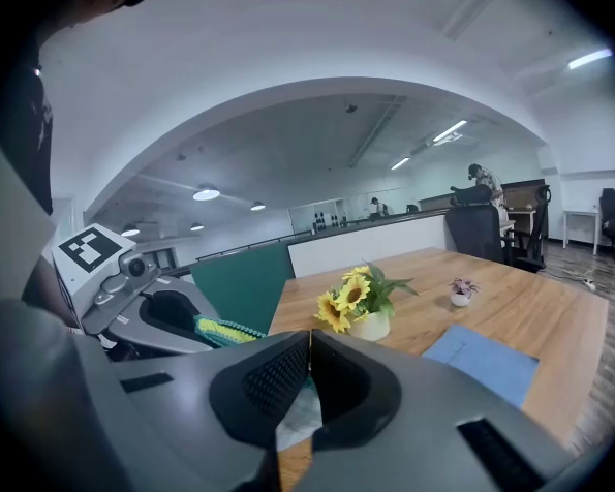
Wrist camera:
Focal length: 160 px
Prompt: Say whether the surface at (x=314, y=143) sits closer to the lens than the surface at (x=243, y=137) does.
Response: No.

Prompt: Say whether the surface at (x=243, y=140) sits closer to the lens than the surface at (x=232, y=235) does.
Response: Yes.

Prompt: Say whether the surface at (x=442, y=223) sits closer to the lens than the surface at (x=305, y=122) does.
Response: Yes.

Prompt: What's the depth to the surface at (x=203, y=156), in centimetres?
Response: 270 cm.

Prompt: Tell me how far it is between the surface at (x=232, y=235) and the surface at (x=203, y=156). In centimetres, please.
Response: 262 cm.

